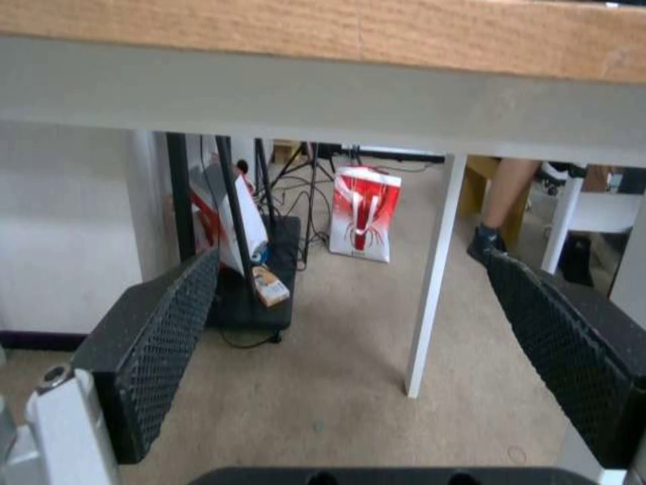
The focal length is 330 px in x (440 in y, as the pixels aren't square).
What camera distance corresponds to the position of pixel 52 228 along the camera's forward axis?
2.923 ft

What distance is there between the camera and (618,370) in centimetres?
7.1

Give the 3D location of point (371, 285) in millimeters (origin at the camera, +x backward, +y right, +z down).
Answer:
(-1430, 203, 134)

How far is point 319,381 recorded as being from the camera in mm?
1020

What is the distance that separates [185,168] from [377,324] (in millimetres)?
785

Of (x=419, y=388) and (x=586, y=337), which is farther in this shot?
(x=419, y=388)

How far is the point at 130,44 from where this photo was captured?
13.0cm

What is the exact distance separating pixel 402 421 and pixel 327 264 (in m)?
0.713

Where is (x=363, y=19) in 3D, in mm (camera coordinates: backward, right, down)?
(-128, 15, -67)

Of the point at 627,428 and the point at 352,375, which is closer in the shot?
the point at 627,428

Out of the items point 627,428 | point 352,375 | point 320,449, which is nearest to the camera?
point 627,428

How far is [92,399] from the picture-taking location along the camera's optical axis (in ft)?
0.199

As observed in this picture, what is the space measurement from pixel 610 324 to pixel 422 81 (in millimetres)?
96

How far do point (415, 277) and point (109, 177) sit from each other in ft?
3.971

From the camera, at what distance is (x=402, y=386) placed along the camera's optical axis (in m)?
1.017

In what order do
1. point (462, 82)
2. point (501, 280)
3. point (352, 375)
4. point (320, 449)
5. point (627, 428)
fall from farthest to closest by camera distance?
point (352, 375) > point (320, 449) > point (462, 82) > point (501, 280) > point (627, 428)

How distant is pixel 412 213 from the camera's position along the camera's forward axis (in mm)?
2054

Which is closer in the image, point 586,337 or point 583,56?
point 586,337

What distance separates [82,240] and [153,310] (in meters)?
1.045

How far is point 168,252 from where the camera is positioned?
1130mm

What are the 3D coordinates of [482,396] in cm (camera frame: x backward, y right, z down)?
(-100.0, 48.5, 34.8)

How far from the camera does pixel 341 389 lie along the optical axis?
100.3 centimetres

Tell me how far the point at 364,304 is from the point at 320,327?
222mm
